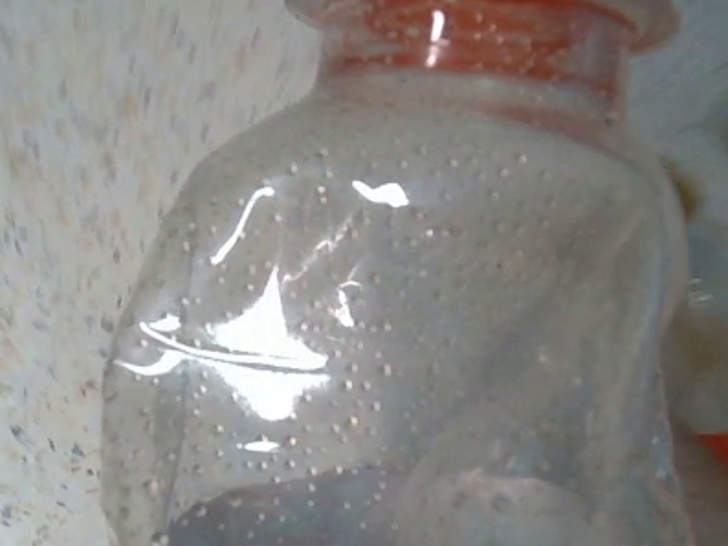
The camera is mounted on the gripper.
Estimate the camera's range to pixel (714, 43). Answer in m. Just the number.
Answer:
0.259
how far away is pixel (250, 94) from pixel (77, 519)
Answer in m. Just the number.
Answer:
0.137
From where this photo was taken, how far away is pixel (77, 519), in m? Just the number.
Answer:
0.204
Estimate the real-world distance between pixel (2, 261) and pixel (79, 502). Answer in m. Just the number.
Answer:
0.073
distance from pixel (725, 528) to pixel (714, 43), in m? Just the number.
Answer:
0.173
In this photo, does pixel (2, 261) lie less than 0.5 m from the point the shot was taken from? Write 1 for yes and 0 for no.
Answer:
1
